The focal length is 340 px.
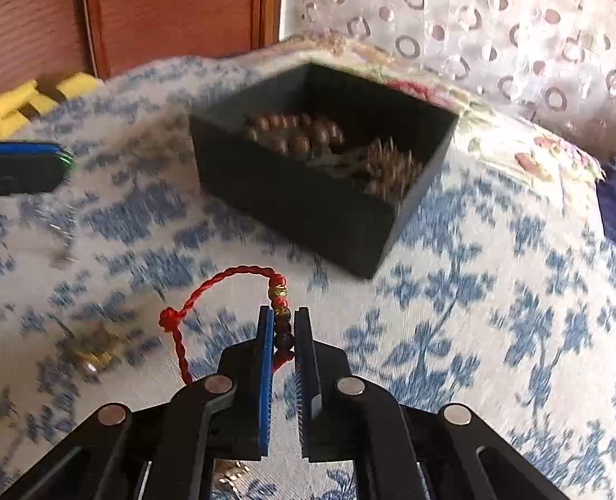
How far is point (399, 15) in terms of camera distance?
5.314ft

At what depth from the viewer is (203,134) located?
0.178 metres

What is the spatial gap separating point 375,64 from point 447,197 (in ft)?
3.867

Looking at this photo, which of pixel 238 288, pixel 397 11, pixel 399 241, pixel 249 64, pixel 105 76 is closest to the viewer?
pixel 238 288

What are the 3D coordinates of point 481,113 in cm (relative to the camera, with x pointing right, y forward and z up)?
(62.4, 103.3, 47.2)

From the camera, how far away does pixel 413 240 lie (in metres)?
0.205

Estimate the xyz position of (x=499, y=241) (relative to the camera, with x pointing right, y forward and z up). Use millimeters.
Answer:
(134, 213, 5)

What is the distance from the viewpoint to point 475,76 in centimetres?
163.8

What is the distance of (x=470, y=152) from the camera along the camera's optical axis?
0.850 metres

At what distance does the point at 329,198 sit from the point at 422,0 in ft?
6.666

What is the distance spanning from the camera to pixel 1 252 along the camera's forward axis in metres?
0.163

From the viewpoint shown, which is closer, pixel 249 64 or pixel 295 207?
pixel 295 207

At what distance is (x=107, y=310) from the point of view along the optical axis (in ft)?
0.502

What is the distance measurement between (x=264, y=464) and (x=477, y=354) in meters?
0.117

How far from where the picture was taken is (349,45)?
4.022ft

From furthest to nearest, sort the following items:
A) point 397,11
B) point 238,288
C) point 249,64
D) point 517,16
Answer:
1. point 397,11
2. point 517,16
3. point 249,64
4. point 238,288

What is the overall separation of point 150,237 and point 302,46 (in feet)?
4.031

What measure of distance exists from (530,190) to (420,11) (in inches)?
74.57

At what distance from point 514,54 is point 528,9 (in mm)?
297

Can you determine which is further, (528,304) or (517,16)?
(517,16)

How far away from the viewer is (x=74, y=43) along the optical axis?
0.616 m

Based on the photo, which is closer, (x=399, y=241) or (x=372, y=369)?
(x=372, y=369)

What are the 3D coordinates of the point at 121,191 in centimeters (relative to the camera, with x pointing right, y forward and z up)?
(-12.9, 21.0, 4.0)
